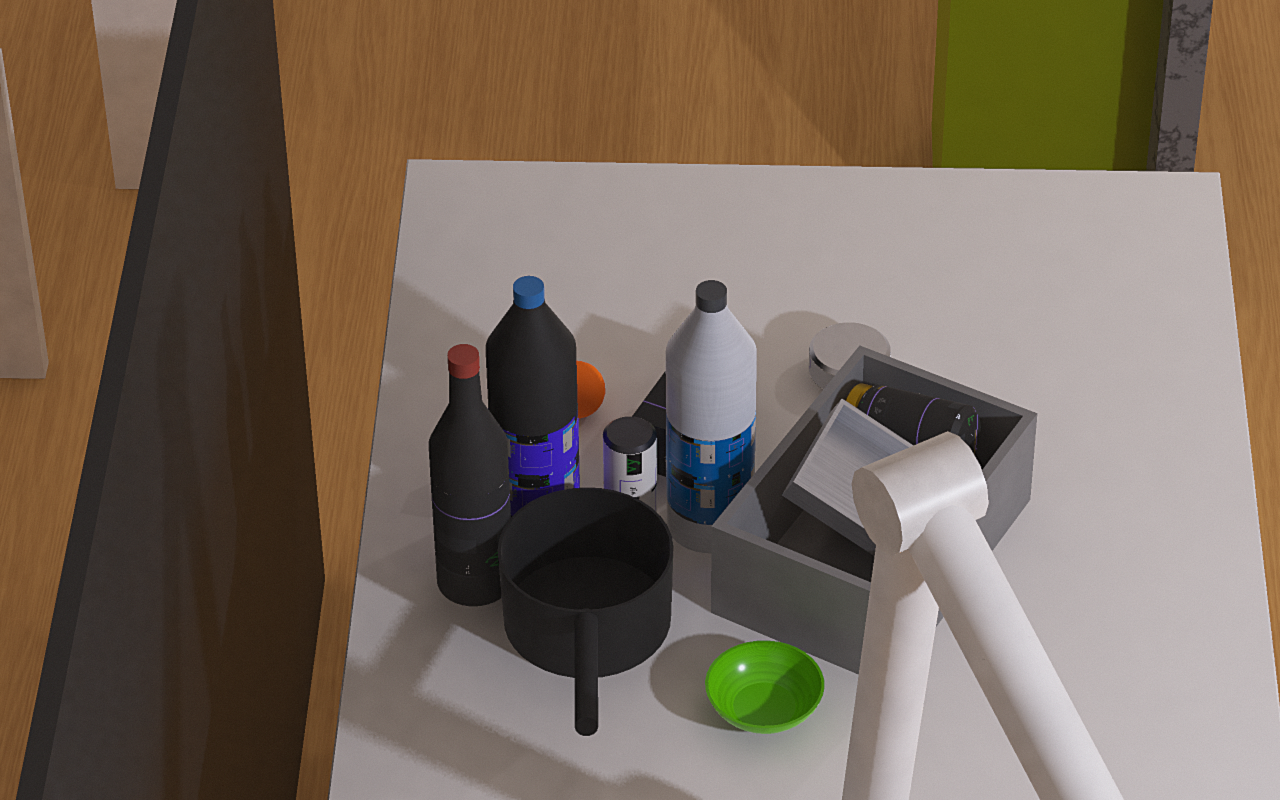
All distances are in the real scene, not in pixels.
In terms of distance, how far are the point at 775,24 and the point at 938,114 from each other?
47.7 centimetres

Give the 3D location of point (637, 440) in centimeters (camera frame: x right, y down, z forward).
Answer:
(-0.2, 4.0, 384.5)

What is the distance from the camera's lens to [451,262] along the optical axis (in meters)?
4.25

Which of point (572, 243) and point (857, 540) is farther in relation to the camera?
point (572, 243)

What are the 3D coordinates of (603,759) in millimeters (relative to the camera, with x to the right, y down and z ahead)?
(-35, 341, 3719)

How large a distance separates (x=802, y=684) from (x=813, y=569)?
117mm

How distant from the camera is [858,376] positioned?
156.03 inches

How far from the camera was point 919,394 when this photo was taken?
389.8 cm

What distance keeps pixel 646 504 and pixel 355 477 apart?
1208 millimetres

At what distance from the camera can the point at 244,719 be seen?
4120mm

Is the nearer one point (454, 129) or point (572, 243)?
point (572, 243)

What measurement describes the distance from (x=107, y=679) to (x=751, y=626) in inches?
31.64

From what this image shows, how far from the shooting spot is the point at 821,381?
408.3 cm

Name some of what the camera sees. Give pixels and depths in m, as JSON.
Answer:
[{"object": "pot", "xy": [586, 587], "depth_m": 3.880}]

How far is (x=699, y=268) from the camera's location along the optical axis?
166.78 inches

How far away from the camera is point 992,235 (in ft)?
14.02

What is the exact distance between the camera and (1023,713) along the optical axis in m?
3.05

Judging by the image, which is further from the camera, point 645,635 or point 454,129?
point 454,129
